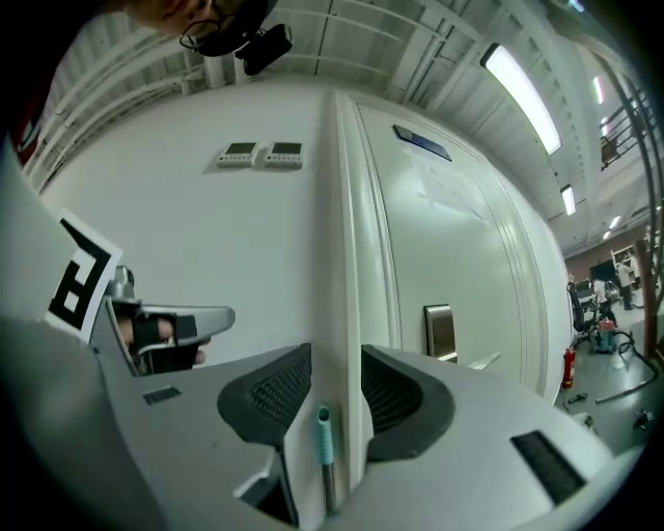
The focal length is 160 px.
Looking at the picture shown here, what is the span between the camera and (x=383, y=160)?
399 millimetres

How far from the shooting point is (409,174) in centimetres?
40.4

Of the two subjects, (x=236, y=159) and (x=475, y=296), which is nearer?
(x=236, y=159)

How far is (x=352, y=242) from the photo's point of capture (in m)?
0.256

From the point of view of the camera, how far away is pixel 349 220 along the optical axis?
0.267 meters

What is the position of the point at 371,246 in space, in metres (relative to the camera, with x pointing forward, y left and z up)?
(0.283, -0.067, 0.037)

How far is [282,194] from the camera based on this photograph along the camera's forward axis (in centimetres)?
28.4

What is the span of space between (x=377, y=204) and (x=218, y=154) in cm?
41.1

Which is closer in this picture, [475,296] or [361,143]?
[475,296]

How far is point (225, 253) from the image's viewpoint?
226 millimetres

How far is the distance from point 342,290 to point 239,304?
15.9 cm

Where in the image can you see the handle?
(325, 449)

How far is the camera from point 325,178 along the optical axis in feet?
1.044

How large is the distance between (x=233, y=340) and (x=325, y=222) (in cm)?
24.6

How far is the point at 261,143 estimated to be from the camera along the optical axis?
0.321 metres

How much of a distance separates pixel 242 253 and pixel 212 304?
0.304ft

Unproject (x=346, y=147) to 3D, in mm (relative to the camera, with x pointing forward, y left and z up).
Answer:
(349, -26, 306)

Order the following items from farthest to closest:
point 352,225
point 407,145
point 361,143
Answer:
point 407,145
point 361,143
point 352,225
